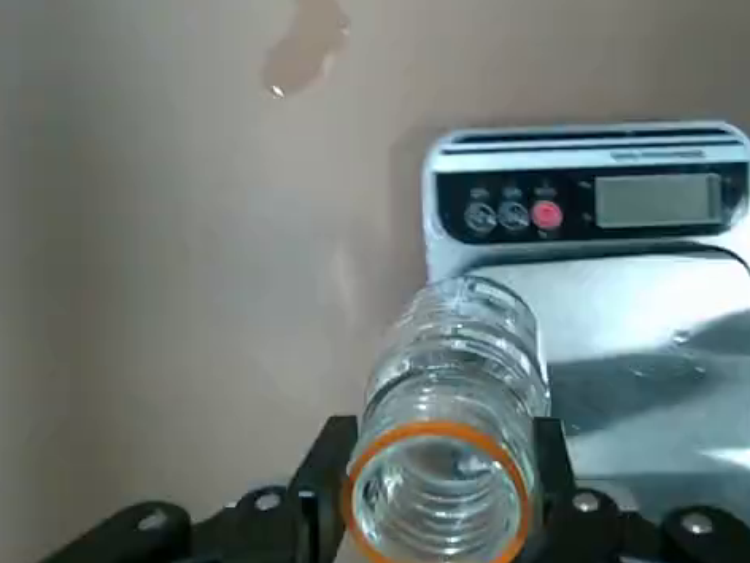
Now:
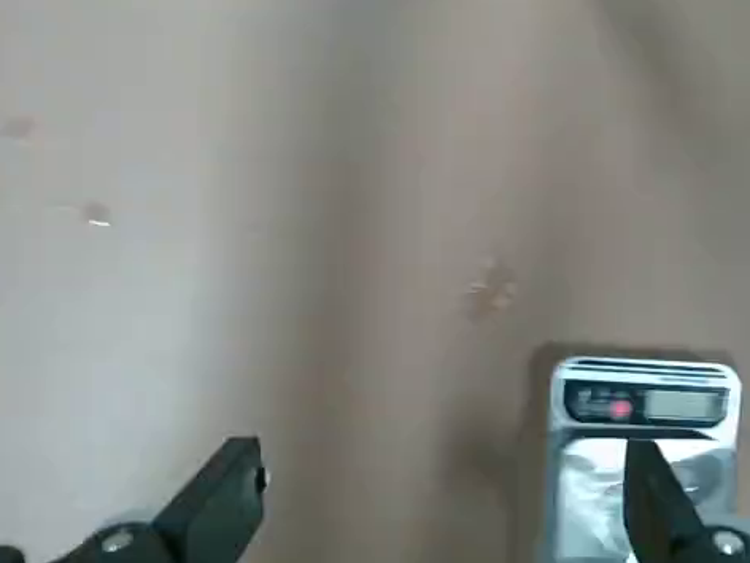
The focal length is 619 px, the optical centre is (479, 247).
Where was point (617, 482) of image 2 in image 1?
[557, 341]
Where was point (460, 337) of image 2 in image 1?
[268, 127]
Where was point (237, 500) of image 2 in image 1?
on the gripper
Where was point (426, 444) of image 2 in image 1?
[238, 308]
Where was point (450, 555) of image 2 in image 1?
hidden
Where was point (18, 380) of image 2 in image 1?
out of view
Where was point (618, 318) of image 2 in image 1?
[539, 67]
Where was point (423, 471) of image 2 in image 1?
[239, 352]
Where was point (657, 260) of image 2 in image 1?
out of view
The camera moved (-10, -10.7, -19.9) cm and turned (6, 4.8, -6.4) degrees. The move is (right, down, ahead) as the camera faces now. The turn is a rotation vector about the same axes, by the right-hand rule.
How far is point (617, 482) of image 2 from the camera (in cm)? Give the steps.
Match in image 1: (557, 341)
Lens distortion: small
Corrected for the turn = (557, 341) rotated by (-6, -4.8, 6.4) degrees = (491, 413)
Shift in x = 491 - 617 = -126 px
Pixels from centre = 491 - 479 = 12 px
Depth = (focal length * move right - pixels from centre * move ahead) / shift = (619 * (-10) - 12 * (-19.9)) / (-126) = (-6190 - (-238.8)) / (-126) = -5951.2 / (-126) = 47.2 cm
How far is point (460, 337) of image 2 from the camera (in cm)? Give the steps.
Match in image 1: (268, 127)
Lens distortion: small
Corrected for the turn = (268, 127) rotated by (-6, -4.8, 6.4) degrees = (224, 164)
Shift in x = 224 - 460 = -236 px
Pixels from centre = 224 - 479 = -255 px
Depth = (focal length * move right - pixels from centre * move ahead) / shift = (619 * (-10) - (-255) * (-19.9)) / (-236) = (-6190 - 5074.5) / (-236) = -11264.5 / (-236) = 47.7 cm
